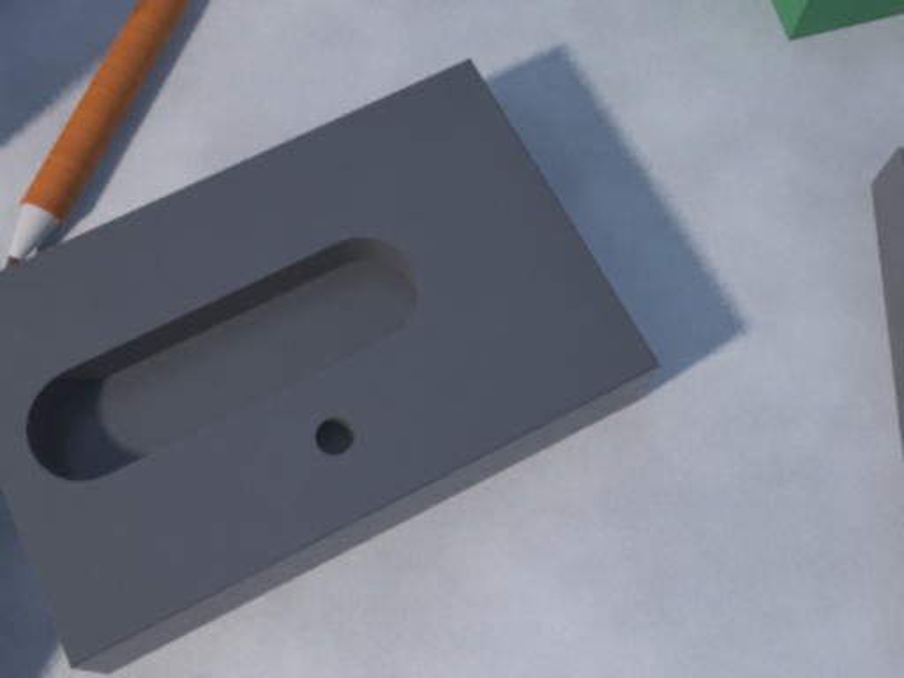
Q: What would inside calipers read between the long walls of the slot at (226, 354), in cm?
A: 2.6
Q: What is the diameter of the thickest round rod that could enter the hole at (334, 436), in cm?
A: 0.8
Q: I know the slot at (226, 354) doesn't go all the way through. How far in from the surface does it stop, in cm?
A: 1.3
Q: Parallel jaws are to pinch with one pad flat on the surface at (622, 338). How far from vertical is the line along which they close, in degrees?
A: 0
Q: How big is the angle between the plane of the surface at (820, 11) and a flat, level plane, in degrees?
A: 90
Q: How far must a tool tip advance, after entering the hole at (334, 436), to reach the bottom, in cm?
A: 0.7
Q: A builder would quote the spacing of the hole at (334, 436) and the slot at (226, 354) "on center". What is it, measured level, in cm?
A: 3.0
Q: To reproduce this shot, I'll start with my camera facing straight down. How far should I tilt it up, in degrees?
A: 20
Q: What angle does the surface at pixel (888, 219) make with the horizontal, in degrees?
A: 90
